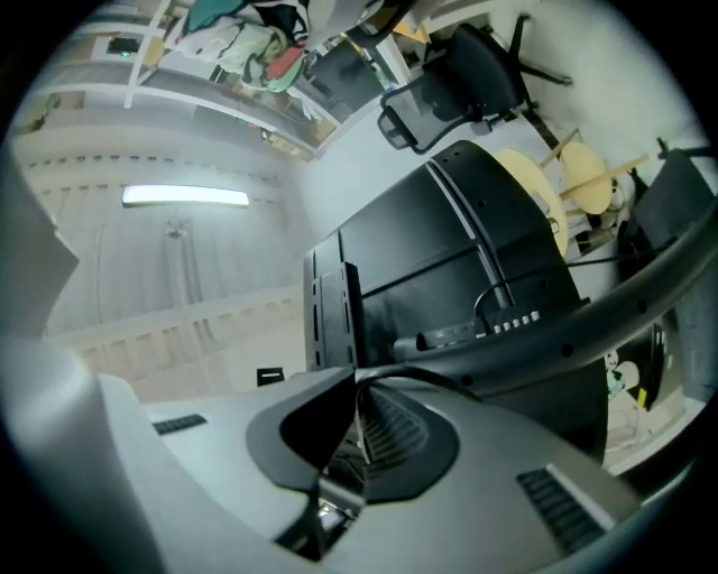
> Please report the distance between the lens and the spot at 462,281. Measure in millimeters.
Its depth is about 262mm.
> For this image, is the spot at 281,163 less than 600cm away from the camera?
Yes
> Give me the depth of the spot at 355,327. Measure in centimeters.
Looks like 29.9cm.
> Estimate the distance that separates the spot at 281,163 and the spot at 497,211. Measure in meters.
3.458m or so.
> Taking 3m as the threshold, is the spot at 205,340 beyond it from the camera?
No
